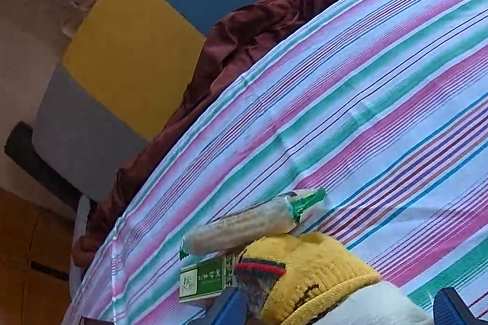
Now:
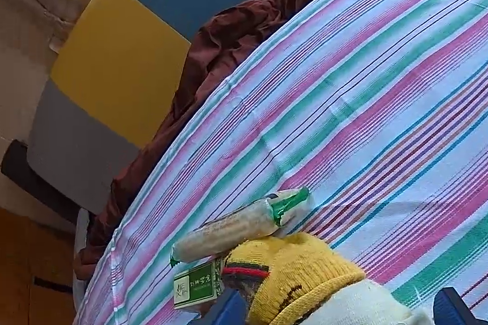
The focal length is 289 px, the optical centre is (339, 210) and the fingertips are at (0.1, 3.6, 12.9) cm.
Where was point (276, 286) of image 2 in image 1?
[292, 284]
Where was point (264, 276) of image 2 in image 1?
[281, 273]
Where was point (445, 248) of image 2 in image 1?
[461, 255]
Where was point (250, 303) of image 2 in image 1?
[264, 299]
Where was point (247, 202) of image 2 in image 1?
[263, 199]
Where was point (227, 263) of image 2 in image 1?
[242, 258]
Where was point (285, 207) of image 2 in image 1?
[304, 205]
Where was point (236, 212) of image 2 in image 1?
[253, 208]
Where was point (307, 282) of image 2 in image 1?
[324, 282]
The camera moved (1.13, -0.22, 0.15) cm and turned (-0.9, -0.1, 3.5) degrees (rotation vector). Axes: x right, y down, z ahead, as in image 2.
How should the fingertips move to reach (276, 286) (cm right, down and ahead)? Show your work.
Match in image 1: (292, 284)
Lens distortion: too large to triangulate
Depth by eye: about 14.5 cm
Right of the camera: about -3.3 cm
Down from the camera: about 4.0 cm
From the fingertips = (right, down, depth) - fingertips = (-3.3, 4.0, 14.5) - (0.1, 3.6, 12.9) = (-3.4, 0.4, 1.6) cm
Would the fingertips close on that exact spot? maybe
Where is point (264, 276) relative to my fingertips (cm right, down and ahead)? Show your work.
Match in image 1: (281, 273)
Lens distortion: small
Corrected for the turn = (281, 273) rotated by (0.9, 0.1, -3.5) degrees = (286, 272)
Shift in x = 286 - 264 = 22 px
Pixels from centre = 286 - 339 = -53 px
Depth = (focal length * move right - pixels from centre * move ahead) / shift = (289 * 1.13 - (-53) * 0.15) / 22 = (326.57 - (-7.95)) / 22 = 334.52 / 22 = 15.2 cm
Right of the camera: about -4.1 cm
Down from the camera: about 3.6 cm
From the fingertips = (right, down, depth) - fingertips = (-4.1, 3.6, 15.2) - (0.1, 3.6, 12.9) = (-4.2, 0.0, 2.3) cm
Would the fingertips close on that exact spot? no
